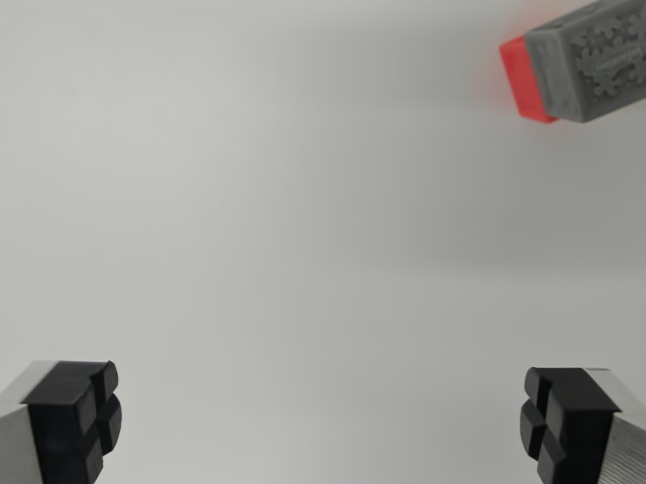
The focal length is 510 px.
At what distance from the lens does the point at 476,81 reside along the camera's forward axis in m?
0.383

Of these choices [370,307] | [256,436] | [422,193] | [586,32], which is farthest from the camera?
[256,436]

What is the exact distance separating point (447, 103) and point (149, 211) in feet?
0.826

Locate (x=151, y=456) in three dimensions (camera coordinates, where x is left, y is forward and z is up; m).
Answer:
(0.173, 0.500, -0.207)

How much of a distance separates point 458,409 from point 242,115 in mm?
327

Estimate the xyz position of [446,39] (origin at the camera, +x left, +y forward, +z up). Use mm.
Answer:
(-85, 375, 149)

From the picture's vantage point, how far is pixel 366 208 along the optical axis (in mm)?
416

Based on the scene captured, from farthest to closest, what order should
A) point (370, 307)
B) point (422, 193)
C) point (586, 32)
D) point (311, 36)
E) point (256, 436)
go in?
point (256, 436) → point (370, 307) → point (422, 193) → point (311, 36) → point (586, 32)

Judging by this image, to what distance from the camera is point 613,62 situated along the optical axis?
0.918ft

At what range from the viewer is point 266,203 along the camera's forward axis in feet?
1.366

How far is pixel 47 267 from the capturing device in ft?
1.434

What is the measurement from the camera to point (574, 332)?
1.480 feet

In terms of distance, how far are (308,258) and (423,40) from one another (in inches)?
7.53

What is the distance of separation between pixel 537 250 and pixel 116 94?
1.170ft

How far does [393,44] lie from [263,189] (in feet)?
0.482

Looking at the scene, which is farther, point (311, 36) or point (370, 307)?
point (370, 307)

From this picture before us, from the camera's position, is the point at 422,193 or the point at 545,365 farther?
the point at 545,365

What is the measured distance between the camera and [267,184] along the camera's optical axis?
1.349 feet

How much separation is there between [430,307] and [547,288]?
99 mm

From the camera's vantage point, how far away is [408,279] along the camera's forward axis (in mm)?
436

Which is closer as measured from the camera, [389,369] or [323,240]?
[323,240]

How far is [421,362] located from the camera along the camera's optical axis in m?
0.463

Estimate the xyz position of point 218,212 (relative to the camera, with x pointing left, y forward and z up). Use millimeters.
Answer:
(92, 420, 26)
